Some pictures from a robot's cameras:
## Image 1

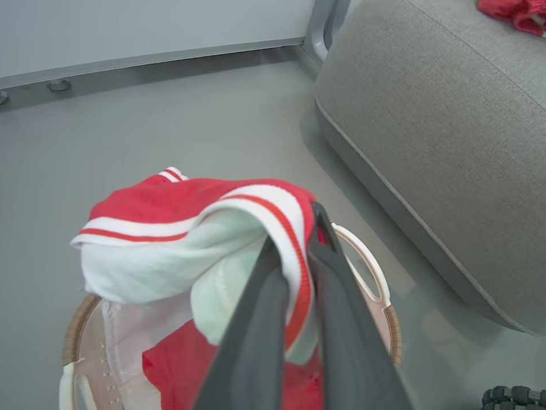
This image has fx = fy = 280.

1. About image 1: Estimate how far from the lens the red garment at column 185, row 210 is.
Roughly 12.4cm.
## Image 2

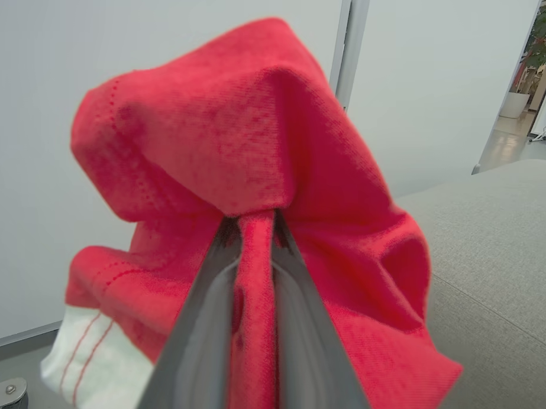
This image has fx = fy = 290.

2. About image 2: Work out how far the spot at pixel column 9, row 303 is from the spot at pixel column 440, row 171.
My estimate is 139.7cm.
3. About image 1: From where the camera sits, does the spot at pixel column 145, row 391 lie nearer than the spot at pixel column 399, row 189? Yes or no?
yes
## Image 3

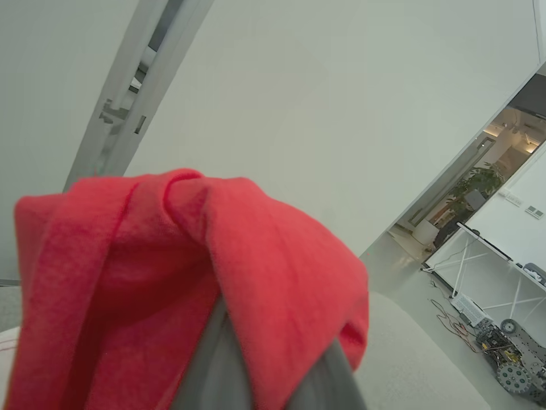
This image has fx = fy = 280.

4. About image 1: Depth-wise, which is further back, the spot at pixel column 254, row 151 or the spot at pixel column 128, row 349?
The spot at pixel column 254, row 151 is farther.
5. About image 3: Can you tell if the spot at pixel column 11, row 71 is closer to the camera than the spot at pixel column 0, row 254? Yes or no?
yes
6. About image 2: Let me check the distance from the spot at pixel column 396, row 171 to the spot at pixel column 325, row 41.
About 55.6cm.
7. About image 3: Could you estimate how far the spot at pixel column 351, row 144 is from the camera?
The spot at pixel column 351, row 144 sits about 73.4cm away.
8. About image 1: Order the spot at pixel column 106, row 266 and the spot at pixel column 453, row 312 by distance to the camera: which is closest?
The spot at pixel column 106, row 266, by the look of it.
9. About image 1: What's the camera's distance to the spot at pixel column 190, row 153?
53.9cm or so.
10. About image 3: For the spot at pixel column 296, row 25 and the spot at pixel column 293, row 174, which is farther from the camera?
The spot at pixel column 293, row 174 is the more distant one.
